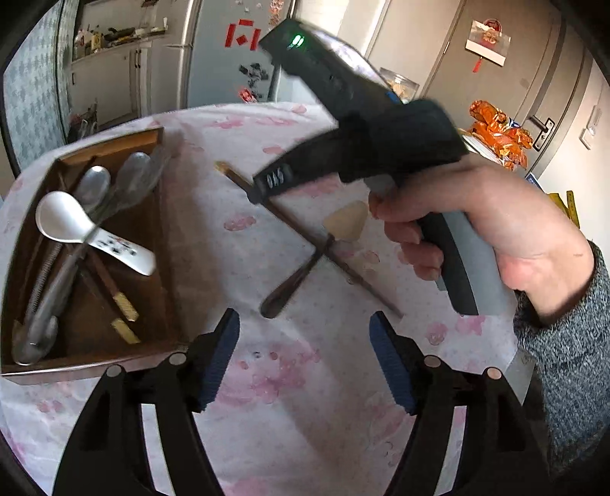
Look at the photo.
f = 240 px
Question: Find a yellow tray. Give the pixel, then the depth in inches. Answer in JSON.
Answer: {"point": null, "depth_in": null}

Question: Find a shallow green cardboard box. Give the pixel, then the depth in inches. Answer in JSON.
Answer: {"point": null, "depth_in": null}

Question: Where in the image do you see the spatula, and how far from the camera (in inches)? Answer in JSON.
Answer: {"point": [344, 225], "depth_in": 9.1}

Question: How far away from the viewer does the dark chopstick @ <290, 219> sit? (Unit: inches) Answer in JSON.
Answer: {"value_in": 8.6}

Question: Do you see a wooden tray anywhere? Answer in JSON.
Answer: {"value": true}

